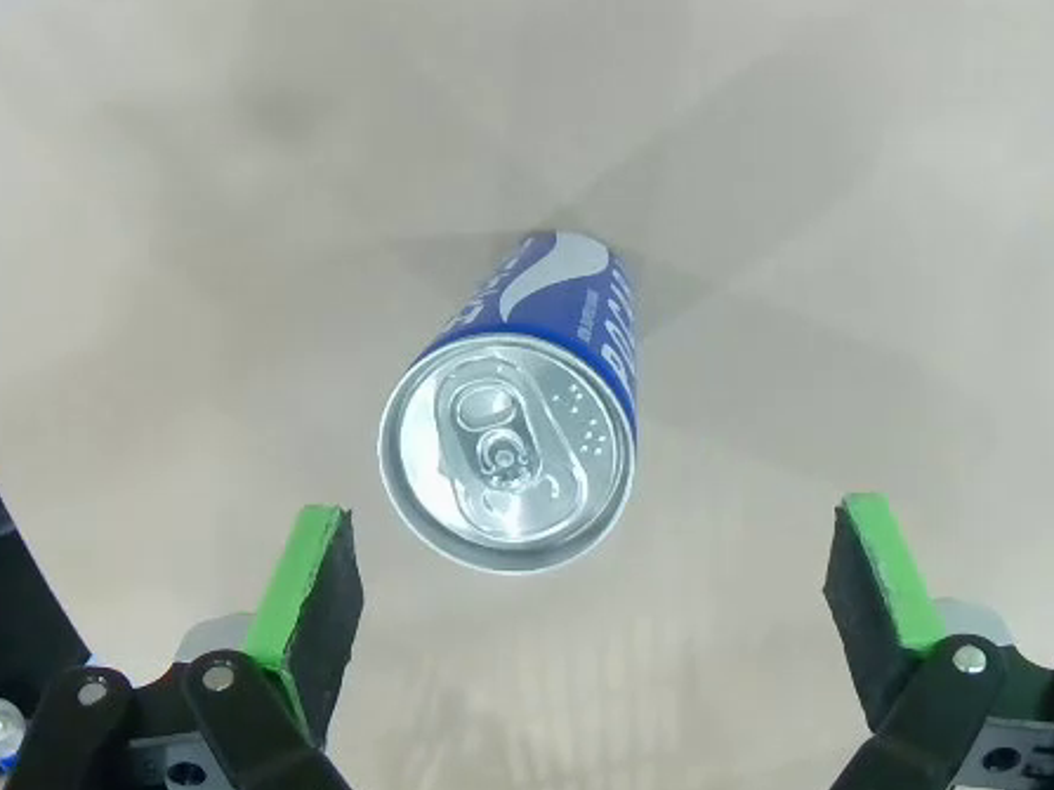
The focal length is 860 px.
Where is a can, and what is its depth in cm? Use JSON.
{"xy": [510, 428], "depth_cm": 16.9}
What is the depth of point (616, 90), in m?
0.273
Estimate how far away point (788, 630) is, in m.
0.312
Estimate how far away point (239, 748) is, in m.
0.081
